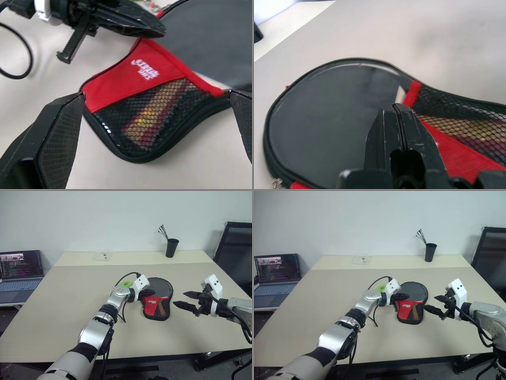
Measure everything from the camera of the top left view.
**Question:** Please give distance of pixel <165, 124> from the table tennis paddle at pixel <225, 37>. Answer in inches. Round it. Number only.
**Answer:** 6

**Question:** Find the distance between pixel <110, 162> and the camera. Answer in inches. Round it. Number only.
**Answer:** 9

**Question:** What's the spatial distance between pixel <132, 26> and pixel <92, 112> in inches? Round it. Number only.
**Answer:** 4

